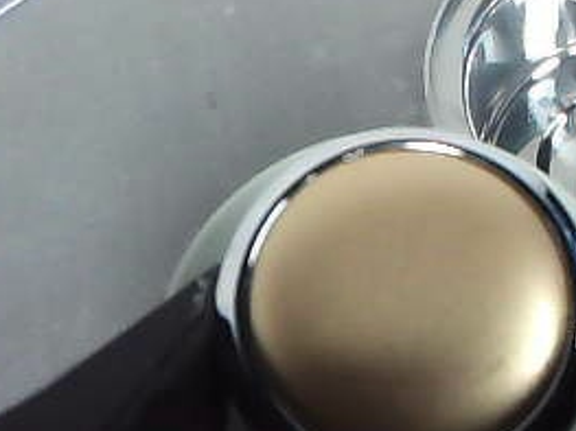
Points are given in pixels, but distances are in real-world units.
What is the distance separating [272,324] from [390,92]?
49.5 cm

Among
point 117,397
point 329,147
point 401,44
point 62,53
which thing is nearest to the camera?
point 117,397

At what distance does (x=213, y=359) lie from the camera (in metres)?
0.119

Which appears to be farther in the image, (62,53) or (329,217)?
(62,53)

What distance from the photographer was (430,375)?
106 millimetres

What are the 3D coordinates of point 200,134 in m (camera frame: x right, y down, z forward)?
(-0.054, -0.050, 0.620)

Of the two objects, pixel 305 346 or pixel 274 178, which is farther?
pixel 274 178

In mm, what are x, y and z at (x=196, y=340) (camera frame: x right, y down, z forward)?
(-10, 13, 112)

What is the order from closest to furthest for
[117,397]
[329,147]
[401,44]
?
[117,397], [329,147], [401,44]

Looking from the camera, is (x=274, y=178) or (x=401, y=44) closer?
(x=274, y=178)

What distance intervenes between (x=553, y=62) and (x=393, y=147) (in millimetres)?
406

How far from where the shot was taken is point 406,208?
11.4 cm

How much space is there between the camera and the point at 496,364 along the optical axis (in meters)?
0.106

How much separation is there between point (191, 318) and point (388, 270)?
2.3 centimetres

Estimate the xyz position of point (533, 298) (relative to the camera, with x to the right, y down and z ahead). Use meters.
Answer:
(0.027, 0.009, 0.108)

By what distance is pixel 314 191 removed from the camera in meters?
0.116

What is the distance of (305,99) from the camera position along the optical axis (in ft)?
2.003

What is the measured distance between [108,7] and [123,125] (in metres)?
0.095

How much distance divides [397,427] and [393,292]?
0.014m

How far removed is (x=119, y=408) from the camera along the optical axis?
0.097m

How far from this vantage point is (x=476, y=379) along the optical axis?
105mm

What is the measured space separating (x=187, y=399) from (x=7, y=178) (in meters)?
0.556

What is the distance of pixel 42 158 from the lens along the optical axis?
0.643 m
